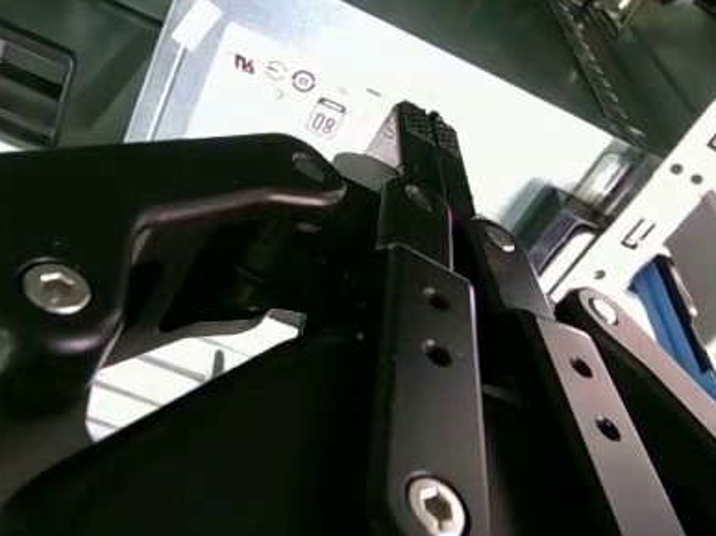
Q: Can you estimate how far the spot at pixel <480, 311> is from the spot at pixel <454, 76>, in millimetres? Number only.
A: 110
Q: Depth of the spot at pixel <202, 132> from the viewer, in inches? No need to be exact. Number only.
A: 8
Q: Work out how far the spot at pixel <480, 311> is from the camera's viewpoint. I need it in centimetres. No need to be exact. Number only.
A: 11
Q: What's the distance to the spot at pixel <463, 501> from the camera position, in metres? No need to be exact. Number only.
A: 0.07
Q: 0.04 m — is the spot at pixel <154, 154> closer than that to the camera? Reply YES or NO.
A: NO
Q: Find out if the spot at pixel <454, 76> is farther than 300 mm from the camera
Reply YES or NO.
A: NO
